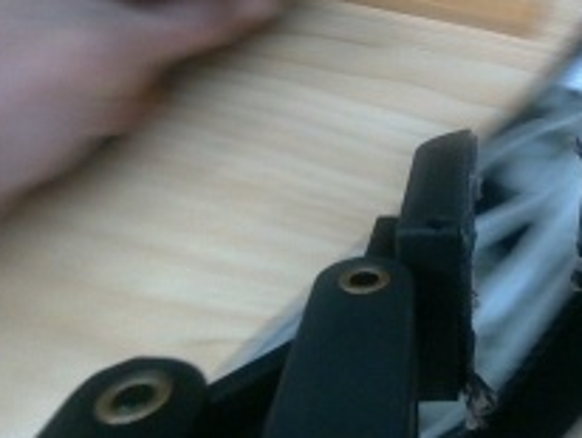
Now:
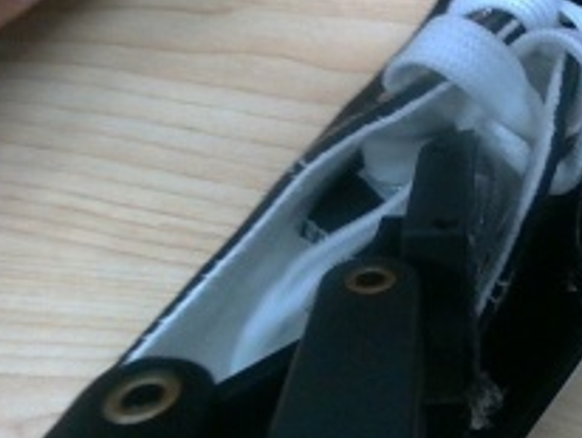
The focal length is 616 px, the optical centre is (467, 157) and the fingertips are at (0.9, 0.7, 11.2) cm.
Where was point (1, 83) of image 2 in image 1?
[205, 83]
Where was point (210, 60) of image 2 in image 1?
[368, 83]
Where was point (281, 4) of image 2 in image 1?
[428, 44]
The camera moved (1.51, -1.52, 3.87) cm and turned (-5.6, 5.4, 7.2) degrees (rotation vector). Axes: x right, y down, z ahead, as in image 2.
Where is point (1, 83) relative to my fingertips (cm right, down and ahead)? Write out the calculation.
Same point in image 1: (205, 83)
Lens distortion: small
Without the rotation = (205, 83) rotated by (5.6, -5.4, -7.2) degrees = (117, 56)
Disparity in x = 117 - 1 = 116 px
Pixels from centre = 117 - 467 = -350 px
Depth = (focal length * move right - pixels from centre * move ahead) / disparity = (616 * 1.51 - (-350) * 3.87) / 116 = (930.16 - (-1354.5)) / 116 = 2284.66 / 116 = 19.7 cm
Right of the camera: about -15.1 cm
Down from the camera: about -2.4 cm
Offset = (right, down, depth) - fingertips = (-15.1, -2.4, 19.7) - (0.9, 0.7, 11.2) = (-16.0, -3.1, 8.5) cm
Would closing now pinch that exact spot? no
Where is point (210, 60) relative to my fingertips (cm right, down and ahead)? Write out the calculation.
Same point in image 1: (368, 83)
Lens distortion: small
Without the rotation = (368, 83) rotated by (5.6, -5.4, -7.2) degrees = (293, 36)
Disparity in x = 293 - 210 = 83 px
Pixels from centre = 293 - 467 = -174 px
Depth = (focal length * move right - pixels from centre * move ahead) / disparity = (616 * 1.51 - (-174) * 3.87) / 83 = (930.16 - (-673.38)) / 83 = 1603.54 / 83 = 19.3 cm
Right of the camera = (x - centre x) * depth / focal length = (210 - 467) * 19.3 / 616 = -8.1 cm
Down from the camera = (y - centre y) * depth / focal length = (60 - 157) * 19.3 / 616 = -3.0 cm
Offset = (right, down, depth) - fingertips = (-8.1, -3.0, 19.3) - (0.9, 0.7, 11.2) = (-9.0, -3.7, 8.1) cm
Would closing now pinch that exact spot? no
